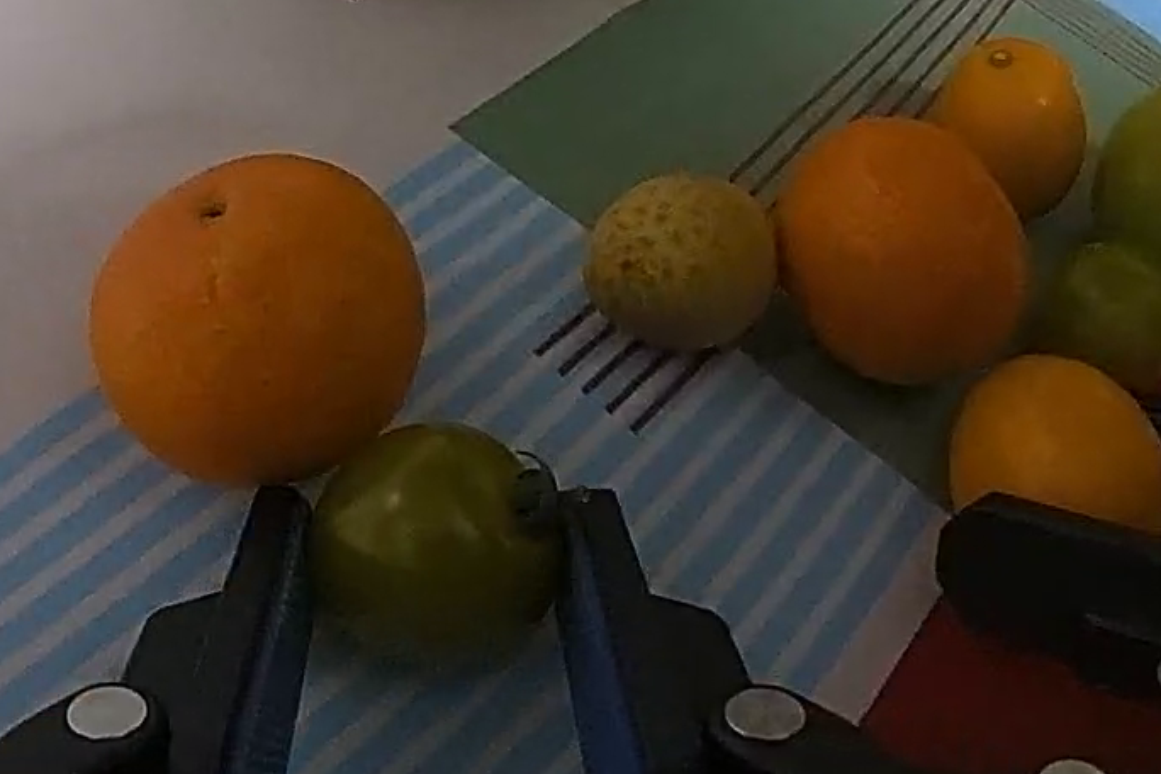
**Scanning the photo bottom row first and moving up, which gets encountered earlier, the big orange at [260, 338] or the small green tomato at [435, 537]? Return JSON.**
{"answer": "the small green tomato"}

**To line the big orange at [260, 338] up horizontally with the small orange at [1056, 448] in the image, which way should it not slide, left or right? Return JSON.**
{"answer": "left"}

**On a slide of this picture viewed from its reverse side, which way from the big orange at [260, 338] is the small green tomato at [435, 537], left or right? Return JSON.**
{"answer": "left"}

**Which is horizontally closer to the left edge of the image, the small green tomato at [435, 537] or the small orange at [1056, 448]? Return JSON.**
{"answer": "the small green tomato"}

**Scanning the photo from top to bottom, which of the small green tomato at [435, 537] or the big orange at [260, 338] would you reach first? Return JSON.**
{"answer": "the big orange"}

